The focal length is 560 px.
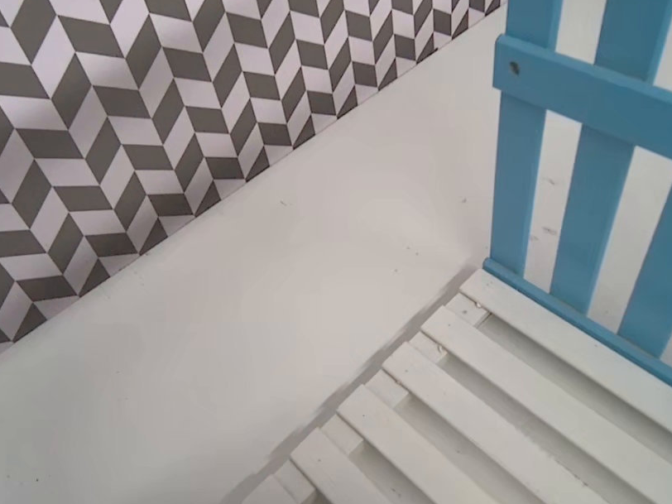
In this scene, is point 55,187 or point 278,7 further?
point 278,7

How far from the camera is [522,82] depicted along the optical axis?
0.242 meters

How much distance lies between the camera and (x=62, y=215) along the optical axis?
364 mm

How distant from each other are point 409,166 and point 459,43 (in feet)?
0.576

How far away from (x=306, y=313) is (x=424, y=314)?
7.2 centimetres

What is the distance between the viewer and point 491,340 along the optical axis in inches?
12.08

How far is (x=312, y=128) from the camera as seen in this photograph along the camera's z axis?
1.600 ft

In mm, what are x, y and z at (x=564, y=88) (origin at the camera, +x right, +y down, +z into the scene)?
(92, -61, 230)

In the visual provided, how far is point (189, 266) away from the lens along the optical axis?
39.0 cm

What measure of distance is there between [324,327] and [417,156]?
166 mm

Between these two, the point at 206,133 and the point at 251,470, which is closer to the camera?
the point at 251,470

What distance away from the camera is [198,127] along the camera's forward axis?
406 mm

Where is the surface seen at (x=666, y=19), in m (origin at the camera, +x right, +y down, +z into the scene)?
(0.112, -0.074, 0.196)

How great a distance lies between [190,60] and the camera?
37.7cm

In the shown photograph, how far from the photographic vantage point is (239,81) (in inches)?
16.23

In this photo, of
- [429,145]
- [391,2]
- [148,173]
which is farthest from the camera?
[391,2]

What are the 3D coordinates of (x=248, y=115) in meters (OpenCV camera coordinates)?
(-0.067, -0.099, 0.433)

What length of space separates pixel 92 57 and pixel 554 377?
31.4cm

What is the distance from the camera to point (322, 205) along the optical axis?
41.4 centimetres

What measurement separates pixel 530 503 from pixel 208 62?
319mm

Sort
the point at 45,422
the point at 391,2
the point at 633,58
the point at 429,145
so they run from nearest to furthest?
the point at 633,58 → the point at 45,422 → the point at 429,145 → the point at 391,2

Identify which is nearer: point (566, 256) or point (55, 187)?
point (566, 256)

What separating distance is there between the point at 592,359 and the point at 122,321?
0.930 ft
